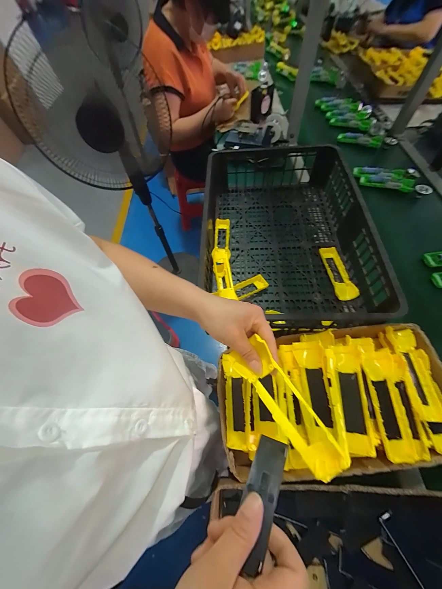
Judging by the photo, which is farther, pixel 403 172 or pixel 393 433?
pixel 403 172

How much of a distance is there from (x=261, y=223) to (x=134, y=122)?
2133 millimetres

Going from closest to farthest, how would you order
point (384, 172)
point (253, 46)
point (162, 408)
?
point (162, 408) → point (384, 172) → point (253, 46)

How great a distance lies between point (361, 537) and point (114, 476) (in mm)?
442

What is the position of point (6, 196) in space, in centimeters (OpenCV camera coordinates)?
(-17.9, -8.1, 18.0)

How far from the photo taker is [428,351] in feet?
1.375

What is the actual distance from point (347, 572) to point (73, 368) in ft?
1.718

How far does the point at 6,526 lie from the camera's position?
0.126 meters

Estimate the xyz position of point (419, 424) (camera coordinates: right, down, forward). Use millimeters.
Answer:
(339, 222, 367)

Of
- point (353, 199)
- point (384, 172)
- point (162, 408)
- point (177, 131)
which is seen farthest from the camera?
point (177, 131)

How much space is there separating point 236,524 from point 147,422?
0.358 ft

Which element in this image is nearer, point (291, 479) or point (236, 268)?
point (291, 479)

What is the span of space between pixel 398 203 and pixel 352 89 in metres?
0.900

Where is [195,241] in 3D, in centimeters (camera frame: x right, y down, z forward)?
(-21.7, -45.6, 184.5)

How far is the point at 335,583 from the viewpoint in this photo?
337 millimetres

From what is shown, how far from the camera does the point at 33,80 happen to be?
0.674 metres

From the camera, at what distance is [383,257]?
46.7cm

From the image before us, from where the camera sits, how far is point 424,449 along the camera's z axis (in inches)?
14.04

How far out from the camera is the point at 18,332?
152mm

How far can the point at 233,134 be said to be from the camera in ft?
2.813

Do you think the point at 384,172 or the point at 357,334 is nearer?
the point at 357,334

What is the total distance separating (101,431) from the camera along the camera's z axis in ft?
0.566

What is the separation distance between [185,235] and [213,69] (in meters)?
1.034
